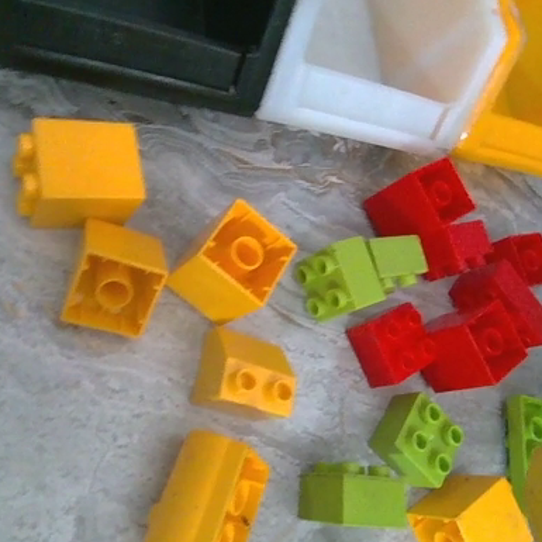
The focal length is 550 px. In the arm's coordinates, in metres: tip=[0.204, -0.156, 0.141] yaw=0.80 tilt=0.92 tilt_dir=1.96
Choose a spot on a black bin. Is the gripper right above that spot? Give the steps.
Black bin: pixel (173, 14)
Where the gripper would land: (81, 479)
Error right in the image ≈ 0.019 m
Error up in the image ≈ 0.220 m
Image right, in the arm's axes = (cos(yaw), sin(yaw)) = (cos(0.80), sin(0.80)) = (0.697, 0.717)
Image up, in the arm's axes = (-sin(yaw), cos(yaw)) = (-0.717, 0.697)
Move = error right × image right + error up × image up = 0.019 × (0.697, 0.717) + 0.220 × (-0.717, 0.697) = (-0.144, 0.167) m
Target = tip + move = (0.204, -0.156) + (-0.144, 0.167) = (0.060, 0.011) m
Length of the move = √((-0.144)² + 0.167²) = 0.221 m
Lined up (within 0.02 m)? 0.221 ≥ 0.02, so no
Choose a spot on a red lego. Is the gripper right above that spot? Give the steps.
Red lego: pixel (393, 345)
Where the gripper would land: (81, 479)
Error right in the image ≈ 0.133 m
Error up in the image ≈ 0.060 m
Image right, in the arm's axes = (cos(yaw), sin(yaw)) = (cos(0.80), sin(0.80)) = (0.697, 0.717)
Image up, in the arm's axes = (-sin(yaw), cos(yaw)) = (-0.717, 0.697)
Move = error right × image right + error up × image up = 0.133 × (0.697, 0.717) + 0.060 × (-0.717, 0.697) = (0.050, 0.137) m
Target = tip + move = (0.204, -0.156) + (0.050, 0.137) = (0.254, -0.019) m
Length of the move = √(0.050² + 0.137²) = 0.146 m
Lined up (within 0.02 m)? 0.146 ≥ 0.02, so no
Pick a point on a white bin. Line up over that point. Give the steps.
White bin: pixel (401, 42)
Where the gripper would land: (81, 479)
Error right in the image ≈ 0.156 m
Error up in the image ≈ 0.246 m
Image right, in the arm's axes = (cos(yaw), sin(yaw)) = (cos(0.80), sin(0.80)) = (0.697, 0.717)
Image up, in the arm's axes = (-sin(yaw), cos(yaw)) = (-0.717, 0.697)
Move = error right × image right + error up × image up = 0.156 × (0.697, 0.717) + 0.246 × (-0.717, 0.697) = (-0.068, 0.283) m
Target = tip + move = (0.204, -0.156) + (-0.068, 0.283) = (0.136, 0.127) m
Length of the move = √((-0.068)² + 0.283²) = 0.291 m
Lined up already (within 0.02 m)? 0.291 ≥ 0.02, so no
